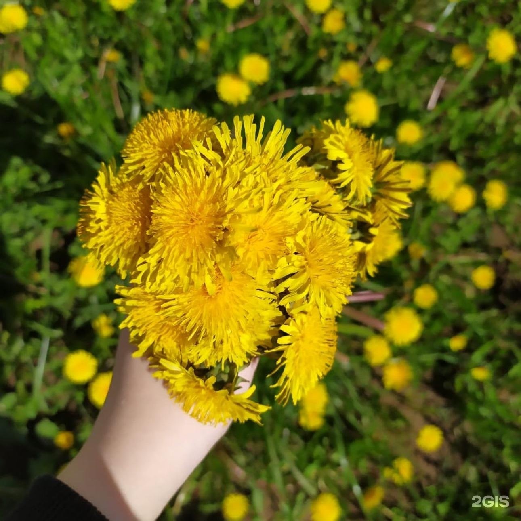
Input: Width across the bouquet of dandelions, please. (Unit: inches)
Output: approximately 5.0in
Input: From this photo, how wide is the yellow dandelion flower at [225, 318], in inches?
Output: approximately 1.8in
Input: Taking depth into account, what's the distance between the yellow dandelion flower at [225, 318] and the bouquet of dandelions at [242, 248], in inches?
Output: approximately 1.1in
